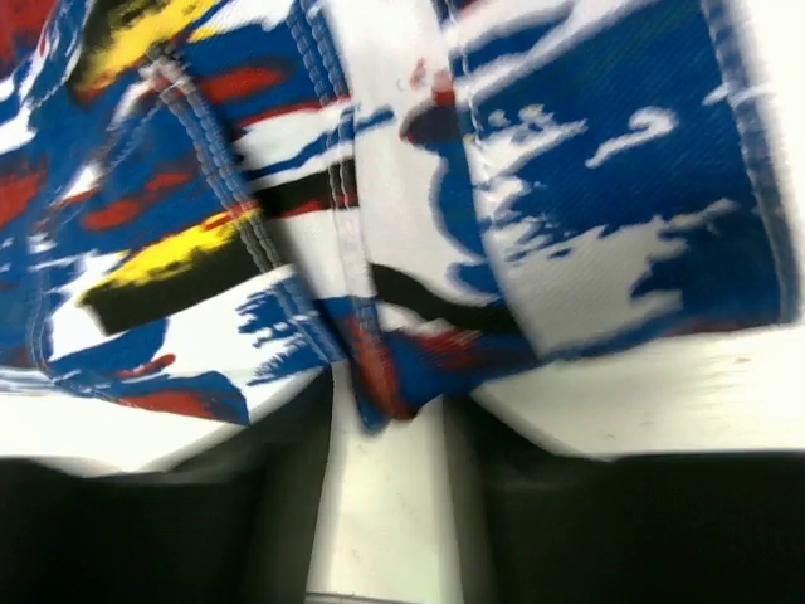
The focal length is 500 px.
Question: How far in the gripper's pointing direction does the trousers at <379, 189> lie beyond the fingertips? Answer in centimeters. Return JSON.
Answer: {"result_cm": 2.6}

